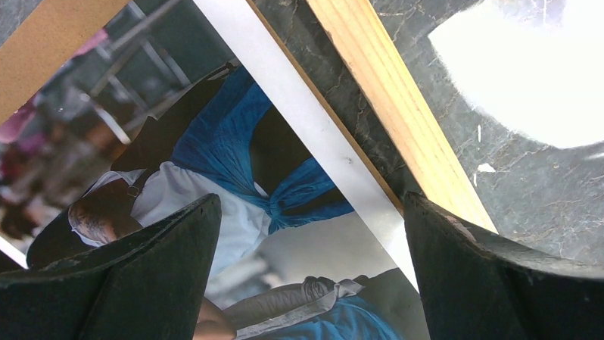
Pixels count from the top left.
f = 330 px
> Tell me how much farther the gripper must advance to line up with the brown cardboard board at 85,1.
~0.050 m.
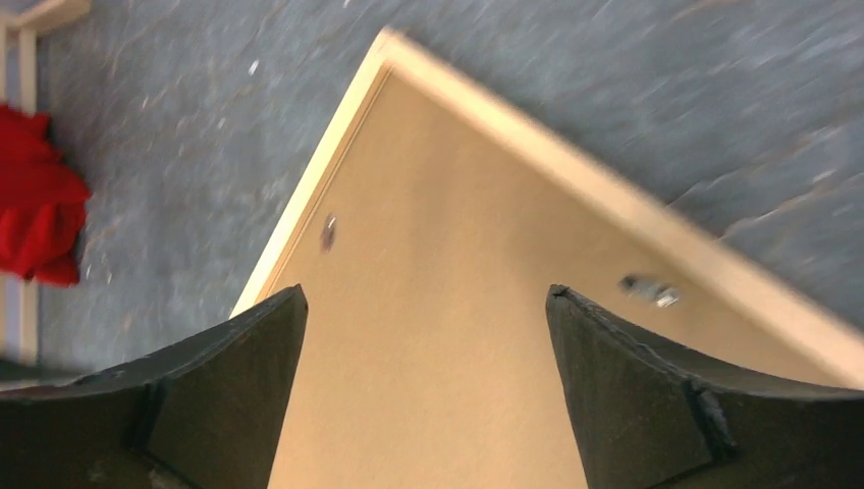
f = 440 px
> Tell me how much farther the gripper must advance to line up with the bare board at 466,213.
~0.088 m.
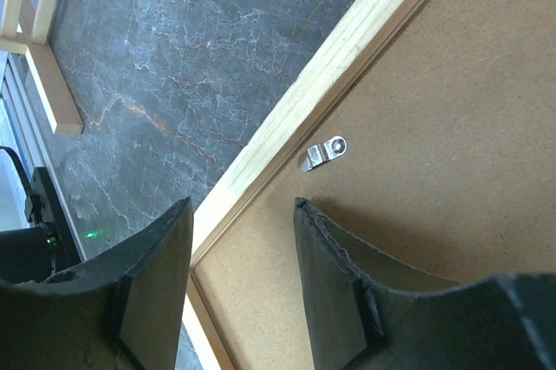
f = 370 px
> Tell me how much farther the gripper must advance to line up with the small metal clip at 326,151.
~0.015 m.
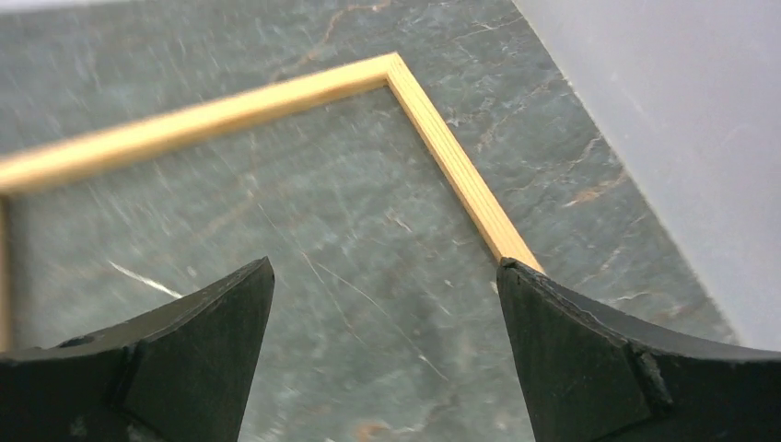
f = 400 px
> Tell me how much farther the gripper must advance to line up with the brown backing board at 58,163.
~0.133 m.
